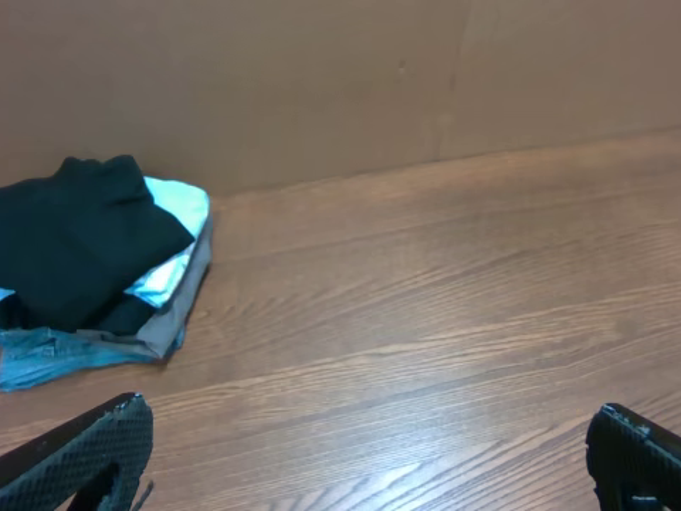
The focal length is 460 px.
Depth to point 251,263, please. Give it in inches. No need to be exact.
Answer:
30 inches.
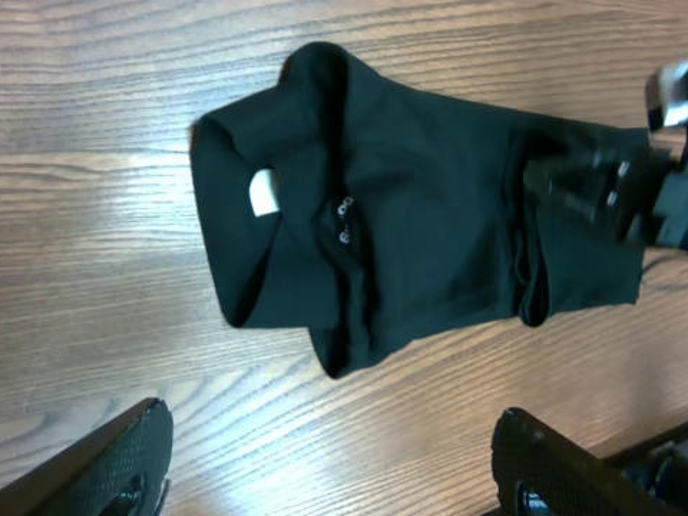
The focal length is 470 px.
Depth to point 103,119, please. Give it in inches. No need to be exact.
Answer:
11 inches.
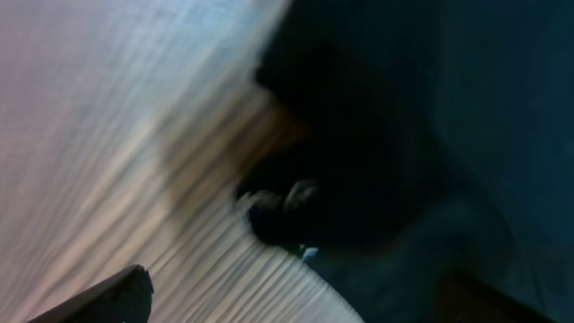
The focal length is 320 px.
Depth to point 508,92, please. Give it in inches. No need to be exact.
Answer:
5 inches.
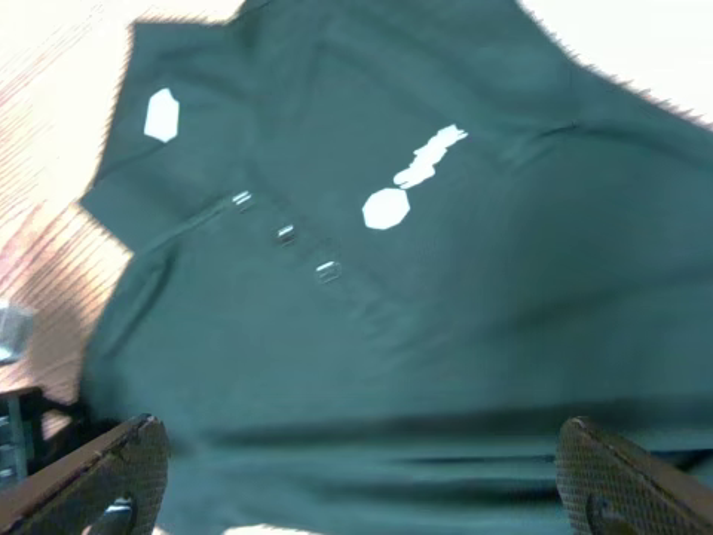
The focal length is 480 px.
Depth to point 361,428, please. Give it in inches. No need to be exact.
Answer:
13 inches.
